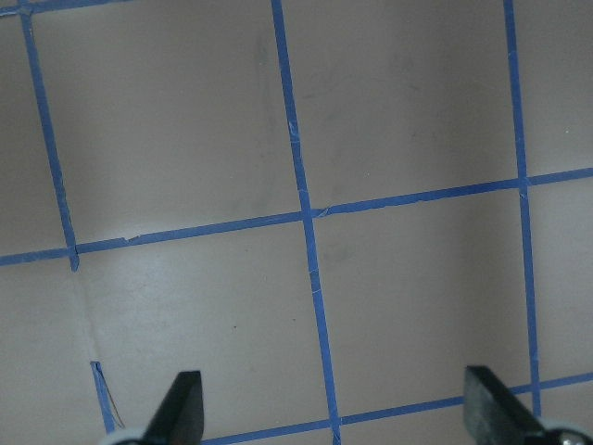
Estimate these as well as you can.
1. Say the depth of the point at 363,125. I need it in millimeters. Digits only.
447
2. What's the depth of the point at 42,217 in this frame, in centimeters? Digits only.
43.8
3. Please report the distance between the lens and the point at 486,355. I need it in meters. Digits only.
0.491
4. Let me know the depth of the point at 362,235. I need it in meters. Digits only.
0.462
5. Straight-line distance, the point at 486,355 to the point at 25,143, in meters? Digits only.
0.542
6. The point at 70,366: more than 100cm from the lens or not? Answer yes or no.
no
